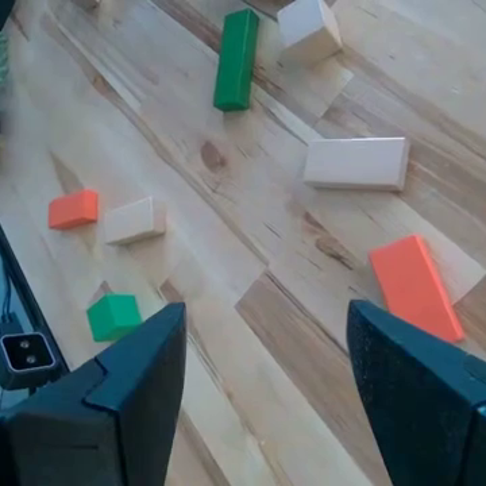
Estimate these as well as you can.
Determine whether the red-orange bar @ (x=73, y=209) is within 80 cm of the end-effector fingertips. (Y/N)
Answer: Y
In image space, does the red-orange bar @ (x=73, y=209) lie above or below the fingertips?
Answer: above
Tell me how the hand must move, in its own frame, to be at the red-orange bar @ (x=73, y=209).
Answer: left 16.5 cm, then down 6.4 cm, then forward 32.1 cm
